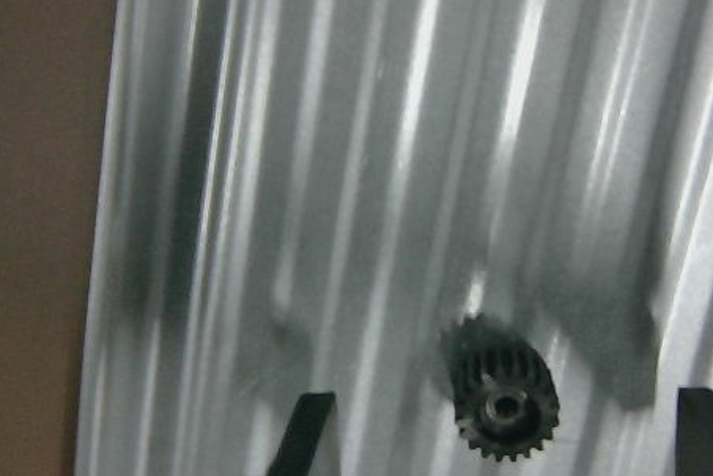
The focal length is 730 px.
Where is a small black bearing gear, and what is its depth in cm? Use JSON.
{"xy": [501, 379], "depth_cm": 14.7}
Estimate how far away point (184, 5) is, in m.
0.141
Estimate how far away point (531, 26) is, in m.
0.144
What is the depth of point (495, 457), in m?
0.163
